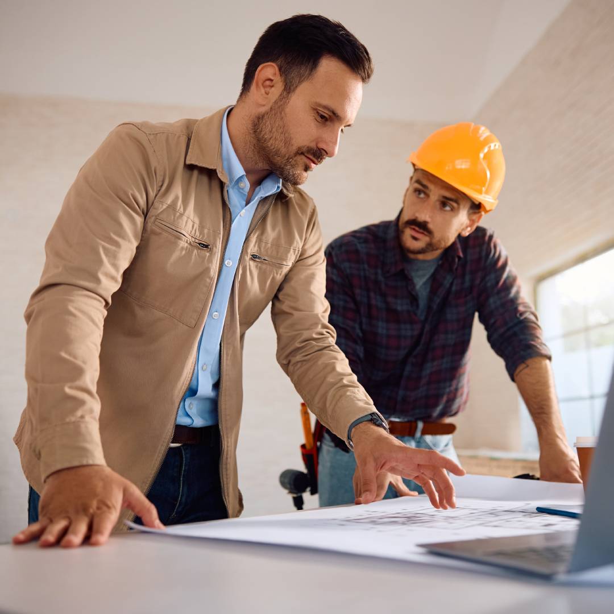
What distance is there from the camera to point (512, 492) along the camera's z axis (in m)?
1.19

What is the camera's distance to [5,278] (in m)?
5.20

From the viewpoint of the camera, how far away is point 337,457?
1884 mm

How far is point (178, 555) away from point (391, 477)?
0.69 meters

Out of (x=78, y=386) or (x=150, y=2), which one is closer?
(x=78, y=386)

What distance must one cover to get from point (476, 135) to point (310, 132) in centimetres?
107

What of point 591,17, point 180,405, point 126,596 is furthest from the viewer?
point 591,17

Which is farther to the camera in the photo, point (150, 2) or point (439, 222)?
point (150, 2)

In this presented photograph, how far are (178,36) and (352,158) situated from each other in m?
1.77

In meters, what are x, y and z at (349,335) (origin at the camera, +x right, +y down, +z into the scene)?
(0.13, 0.08, 1.95)

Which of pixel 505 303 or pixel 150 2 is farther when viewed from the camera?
pixel 150 2

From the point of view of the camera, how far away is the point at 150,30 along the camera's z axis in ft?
16.7

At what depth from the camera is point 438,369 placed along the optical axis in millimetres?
2023

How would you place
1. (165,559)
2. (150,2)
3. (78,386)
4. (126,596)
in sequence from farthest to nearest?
1. (150,2)
2. (78,386)
3. (165,559)
4. (126,596)

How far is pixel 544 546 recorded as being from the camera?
2.04 ft

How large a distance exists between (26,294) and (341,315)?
3975 millimetres

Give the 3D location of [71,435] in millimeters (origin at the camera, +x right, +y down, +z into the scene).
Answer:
(-304, 165, 859)

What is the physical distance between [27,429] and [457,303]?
1.34 metres

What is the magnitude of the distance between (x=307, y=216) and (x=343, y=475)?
2.46 ft

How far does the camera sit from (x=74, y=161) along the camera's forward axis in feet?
18.0

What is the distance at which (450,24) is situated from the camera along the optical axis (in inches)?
194

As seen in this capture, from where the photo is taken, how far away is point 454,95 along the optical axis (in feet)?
18.7

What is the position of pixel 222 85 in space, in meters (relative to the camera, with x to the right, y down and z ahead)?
(-0.71, -1.86, 5.58)
